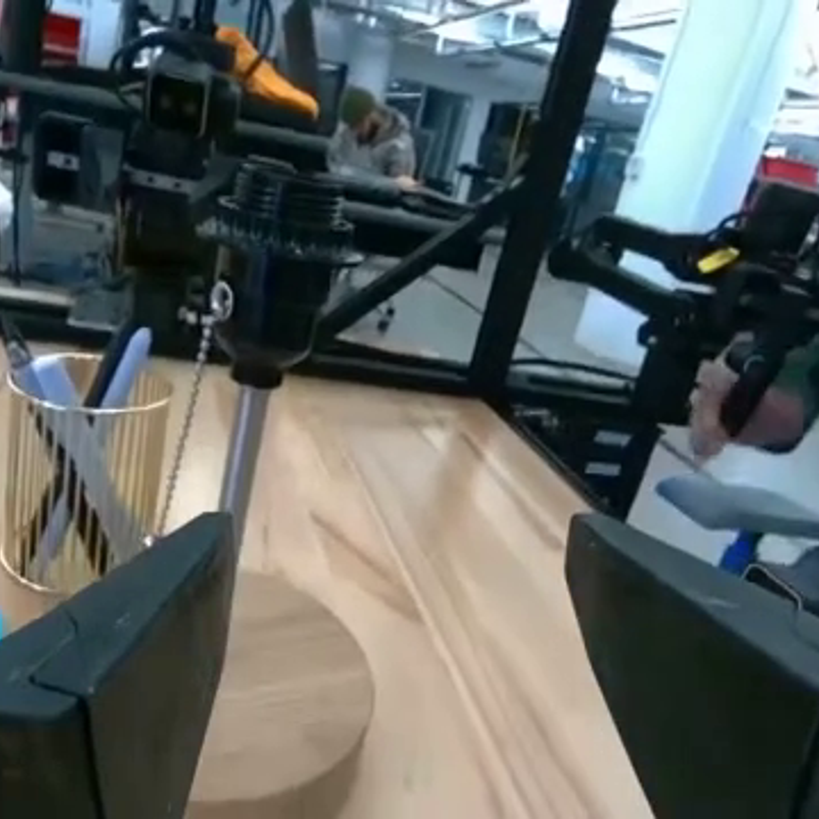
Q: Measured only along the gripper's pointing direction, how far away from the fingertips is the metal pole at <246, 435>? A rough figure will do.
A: 0.14 m
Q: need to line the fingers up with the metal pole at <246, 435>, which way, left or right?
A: left
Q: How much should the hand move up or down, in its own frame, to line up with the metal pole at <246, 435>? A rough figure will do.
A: down by 0.04 m
